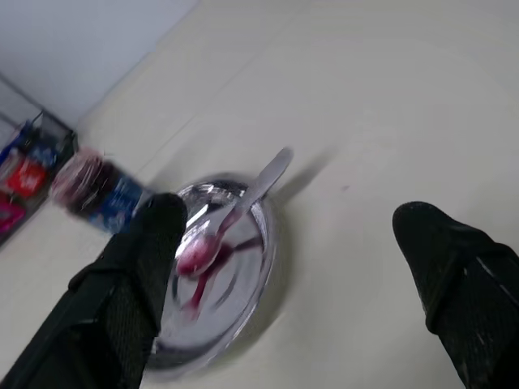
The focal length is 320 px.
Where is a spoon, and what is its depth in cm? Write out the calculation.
Position in the image: (197, 257)
Endpoints: (180, 275), (290, 150)
Size in pixels = √((290 − 180)² + (275 − 150)²) = 167 px
True size ≈ 11.6 cm
Depth = focal length × true size / size in pixels = 320 × 11.6 / 167 = 22.2 cm
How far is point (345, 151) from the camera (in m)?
0.204
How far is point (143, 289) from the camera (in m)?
0.070
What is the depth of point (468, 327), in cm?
6.8
